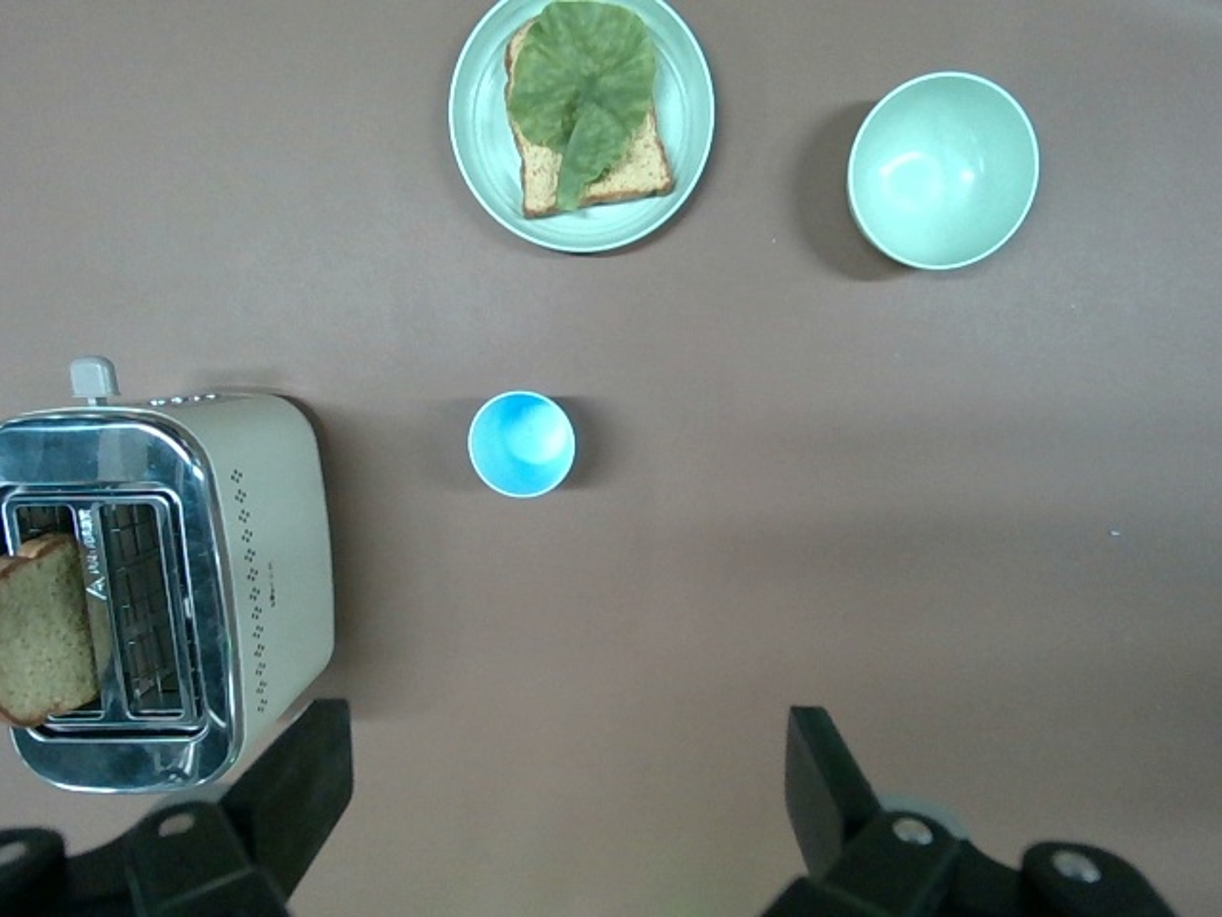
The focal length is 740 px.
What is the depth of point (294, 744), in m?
0.13
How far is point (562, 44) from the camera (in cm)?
53.8
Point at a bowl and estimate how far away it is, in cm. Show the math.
Position in the image: (944, 161)
Edges: (943, 73), (943, 268)
Size in pixels = 268 − 73 = 195 px
Physical size ≈ 13.4 cm
Distance from the camera = focal length × physical size ÷ size in pixels = 740 × 13.4 ÷ 195 = 50.9 cm
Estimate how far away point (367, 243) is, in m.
0.59
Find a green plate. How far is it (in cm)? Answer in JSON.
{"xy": [482, 138], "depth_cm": 56.7}
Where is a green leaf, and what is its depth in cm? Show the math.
Position in the image: (587, 62)
Edges: (516, 63), (633, 132)
Size in pixels = √((633 − 516)² + (132 − 63)²) = 136 px
Physical size ≈ 10.1 cm
Distance from the camera = focal length × physical size ÷ size in pixels = 740 × 10.1 ÷ 136 = 55.0 cm
